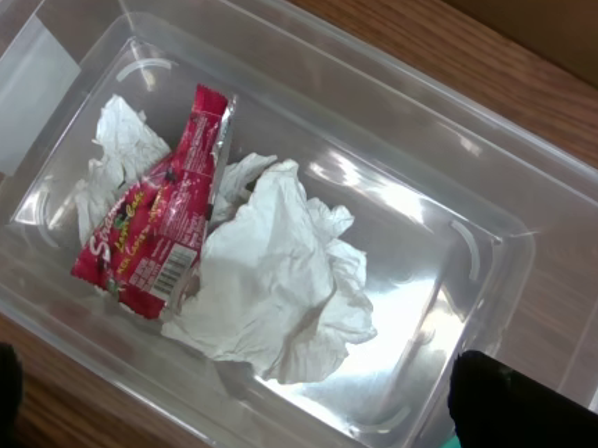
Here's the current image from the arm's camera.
(1) Before I do anything, I need to know how wide the crumpled napkin is.
a. 6.7 centimetres
b. 10.5 centimetres
Solution: b.
(2) Measure the red snack wrapper located at x=156, y=215 to the crumpled napkin located at x=272, y=278, straight line.
a. 7.8 centimetres
b. 3.7 centimetres
Solution: a.
(3) How far does the camera sit from the crumpled napkin?
a. 82.5 centimetres
b. 15.1 centimetres
c. 46.8 centimetres
d. 26.6 centimetres
Solution: d.
